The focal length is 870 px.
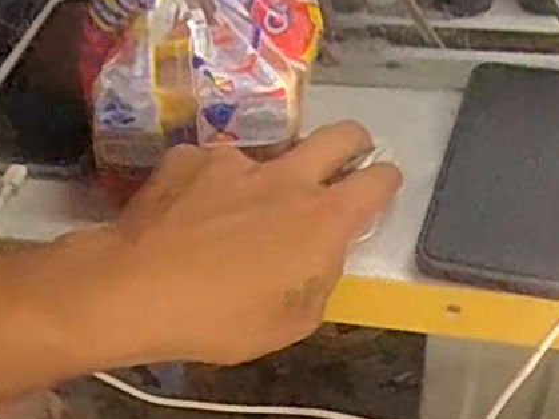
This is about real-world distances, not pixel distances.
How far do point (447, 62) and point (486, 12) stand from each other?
0.191ft

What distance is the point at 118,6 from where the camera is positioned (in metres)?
0.444

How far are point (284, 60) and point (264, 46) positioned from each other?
0.013m

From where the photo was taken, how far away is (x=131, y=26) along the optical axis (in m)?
0.438

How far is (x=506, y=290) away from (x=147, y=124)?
19.0 centimetres

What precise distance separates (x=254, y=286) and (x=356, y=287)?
0.299ft

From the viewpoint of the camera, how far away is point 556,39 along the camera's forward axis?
552 millimetres

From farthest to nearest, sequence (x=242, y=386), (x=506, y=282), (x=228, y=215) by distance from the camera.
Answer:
(x=242, y=386), (x=506, y=282), (x=228, y=215)

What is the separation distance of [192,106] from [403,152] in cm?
12.1

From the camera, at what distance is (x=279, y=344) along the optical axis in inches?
14.38

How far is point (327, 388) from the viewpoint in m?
1.153

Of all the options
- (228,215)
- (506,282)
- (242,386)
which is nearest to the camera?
(228,215)

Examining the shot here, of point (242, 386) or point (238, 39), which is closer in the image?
point (238, 39)

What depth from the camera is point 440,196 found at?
44.1cm

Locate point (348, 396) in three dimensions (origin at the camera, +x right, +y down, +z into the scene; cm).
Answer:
(9.5, 25.5, 115.8)

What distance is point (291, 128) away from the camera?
0.425 metres

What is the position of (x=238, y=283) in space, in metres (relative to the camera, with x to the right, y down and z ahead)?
(-0.016, 0.029, 0.339)

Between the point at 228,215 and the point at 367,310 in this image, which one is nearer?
the point at 228,215

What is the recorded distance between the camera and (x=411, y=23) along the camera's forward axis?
57.9cm

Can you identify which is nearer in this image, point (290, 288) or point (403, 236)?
point (290, 288)

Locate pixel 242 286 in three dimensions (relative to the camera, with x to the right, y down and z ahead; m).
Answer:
(-0.015, 0.030, 0.340)

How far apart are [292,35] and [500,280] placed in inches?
6.16

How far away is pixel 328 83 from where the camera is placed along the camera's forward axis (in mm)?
517
